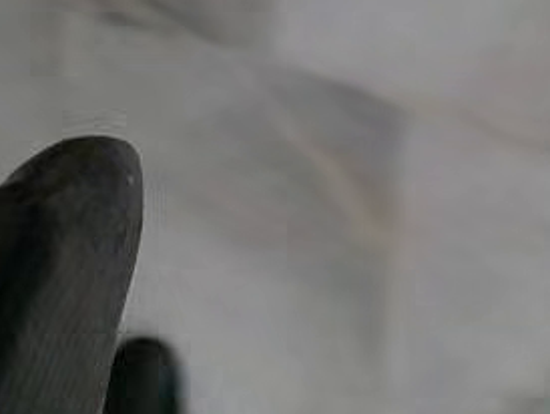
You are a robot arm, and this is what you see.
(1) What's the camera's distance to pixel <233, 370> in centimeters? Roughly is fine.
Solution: 69 cm
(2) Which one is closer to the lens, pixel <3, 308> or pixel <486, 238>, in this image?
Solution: pixel <3, 308>
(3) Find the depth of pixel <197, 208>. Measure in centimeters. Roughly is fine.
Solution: 71 cm
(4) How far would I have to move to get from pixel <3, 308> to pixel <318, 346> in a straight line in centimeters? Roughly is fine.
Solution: 63 cm
